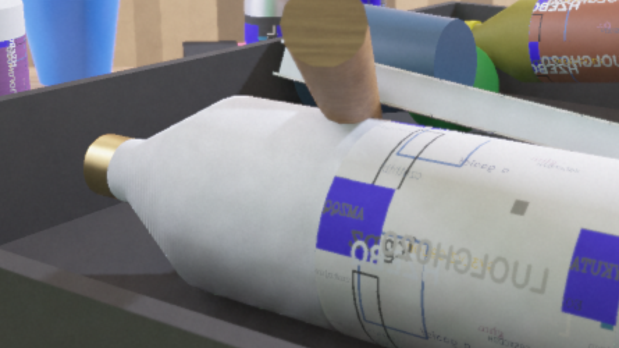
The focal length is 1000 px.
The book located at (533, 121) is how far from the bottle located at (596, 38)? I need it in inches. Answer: Around 11in.
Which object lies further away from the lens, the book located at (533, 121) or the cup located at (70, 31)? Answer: The cup.
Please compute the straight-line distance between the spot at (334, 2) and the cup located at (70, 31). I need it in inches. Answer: Around 24in.
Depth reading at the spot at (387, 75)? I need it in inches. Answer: Around 16in.
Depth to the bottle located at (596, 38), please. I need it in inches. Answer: Around 25in.
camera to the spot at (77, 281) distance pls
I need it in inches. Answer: Around 11in.
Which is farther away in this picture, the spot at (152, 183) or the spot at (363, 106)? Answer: The spot at (152, 183).
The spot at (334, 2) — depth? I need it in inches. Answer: Around 11in.
